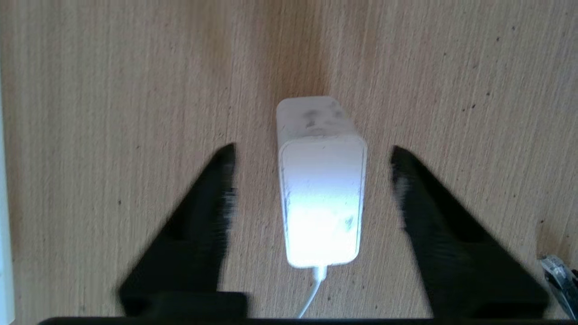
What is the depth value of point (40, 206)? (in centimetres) Close to 16.0 centimetres.
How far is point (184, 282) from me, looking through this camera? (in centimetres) About 6.5 centimetres.
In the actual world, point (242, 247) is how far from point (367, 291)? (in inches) Roughly 3.1 inches in a straight line.
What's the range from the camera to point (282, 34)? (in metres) 0.149 metres from the camera.
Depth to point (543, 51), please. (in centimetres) About 15.3 centimetres from the camera.
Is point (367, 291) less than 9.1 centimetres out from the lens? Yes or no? no
